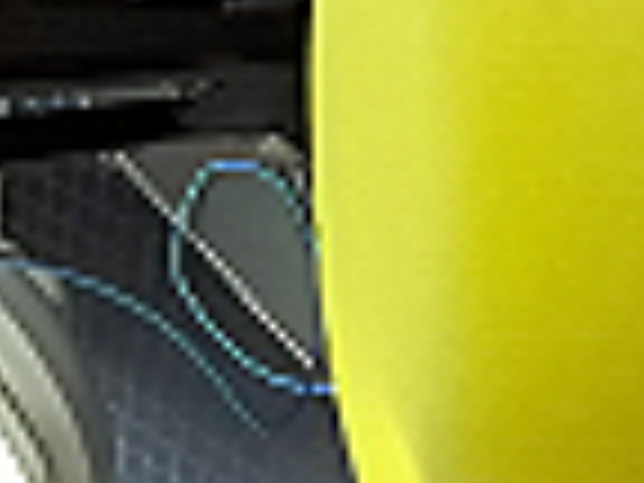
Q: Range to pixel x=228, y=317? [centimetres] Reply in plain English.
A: The z-distance from the camera to pixel x=228, y=317 is 103.7 centimetres.
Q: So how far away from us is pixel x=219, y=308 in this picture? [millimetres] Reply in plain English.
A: The depth of pixel x=219, y=308 is 1041 millimetres.
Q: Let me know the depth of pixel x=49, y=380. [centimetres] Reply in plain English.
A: Along the camera's viewing axis, pixel x=49, y=380 is 68.4 centimetres out.
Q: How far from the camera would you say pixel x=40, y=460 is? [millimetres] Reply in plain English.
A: The camera sees pixel x=40, y=460 at a depth of 663 millimetres.
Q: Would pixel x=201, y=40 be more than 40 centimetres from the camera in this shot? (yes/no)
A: no
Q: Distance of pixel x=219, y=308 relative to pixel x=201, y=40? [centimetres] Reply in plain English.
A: The real-world distance between pixel x=201, y=40 and pixel x=219, y=308 is approximately 79.4 centimetres.
